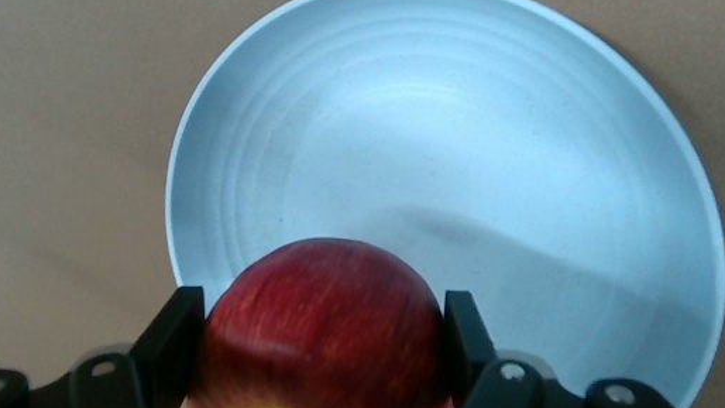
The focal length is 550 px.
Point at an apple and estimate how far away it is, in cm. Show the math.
Location: (319, 339)
Endpoints: (200, 348), (443, 348)
Apparent size = 443 - 200 = 243 px
True size ≈ 6.0 cm
Depth = focal length * true size / apparent size = 550 * 6.0 / 243 = 13.6 cm
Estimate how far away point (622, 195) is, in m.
0.18
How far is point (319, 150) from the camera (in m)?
0.22
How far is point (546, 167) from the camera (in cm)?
18.7
